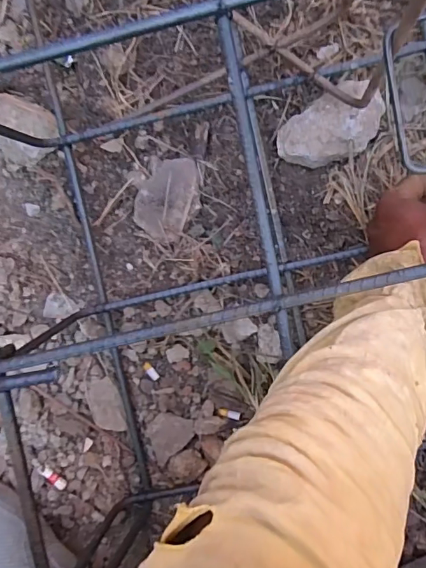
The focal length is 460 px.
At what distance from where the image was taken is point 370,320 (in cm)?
29.0

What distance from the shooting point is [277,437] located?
0.22 meters

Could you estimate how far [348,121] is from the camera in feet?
1.45

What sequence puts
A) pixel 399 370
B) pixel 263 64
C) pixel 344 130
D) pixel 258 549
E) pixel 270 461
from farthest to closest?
1. pixel 263 64
2. pixel 344 130
3. pixel 399 370
4. pixel 270 461
5. pixel 258 549

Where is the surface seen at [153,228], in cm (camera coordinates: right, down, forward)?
(-6.2, -5.9, 49.6)

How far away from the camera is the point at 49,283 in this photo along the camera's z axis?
52.2cm

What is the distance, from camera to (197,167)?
19.30 inches

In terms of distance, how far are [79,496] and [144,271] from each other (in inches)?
9.85

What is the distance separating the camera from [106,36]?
0.28 meters

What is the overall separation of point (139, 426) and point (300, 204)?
29.6cm

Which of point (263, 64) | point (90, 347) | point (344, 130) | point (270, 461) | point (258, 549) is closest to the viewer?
point (258, 549)

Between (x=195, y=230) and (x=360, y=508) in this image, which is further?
(x=195, y=230)

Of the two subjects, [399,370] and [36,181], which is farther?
[36,181]

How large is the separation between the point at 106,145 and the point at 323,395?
0.39m

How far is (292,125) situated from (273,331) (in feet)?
0.70

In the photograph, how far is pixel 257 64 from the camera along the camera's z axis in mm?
495

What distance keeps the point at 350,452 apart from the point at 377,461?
0.061 feet

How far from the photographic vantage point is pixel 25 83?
1.730 ft

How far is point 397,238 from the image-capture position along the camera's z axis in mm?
373

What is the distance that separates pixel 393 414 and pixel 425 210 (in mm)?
201

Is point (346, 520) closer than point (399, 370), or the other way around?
point (346, 520)

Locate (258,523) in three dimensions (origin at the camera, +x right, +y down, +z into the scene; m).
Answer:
(0.018, 0.095, 0.187)

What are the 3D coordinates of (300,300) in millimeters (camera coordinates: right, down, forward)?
(55, 10, 286)
